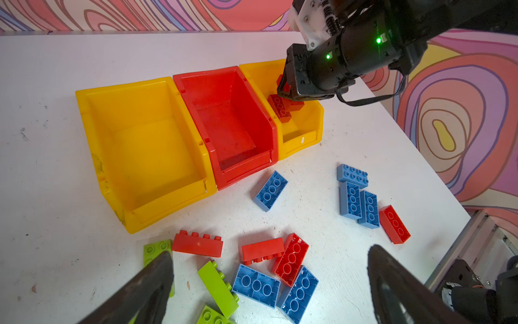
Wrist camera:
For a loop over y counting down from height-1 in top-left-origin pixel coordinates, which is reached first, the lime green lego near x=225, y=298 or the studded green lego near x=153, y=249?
The lime green lego.
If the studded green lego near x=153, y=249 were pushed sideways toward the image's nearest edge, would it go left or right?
Left.
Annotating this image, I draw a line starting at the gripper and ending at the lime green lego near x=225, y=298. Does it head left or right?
Left.
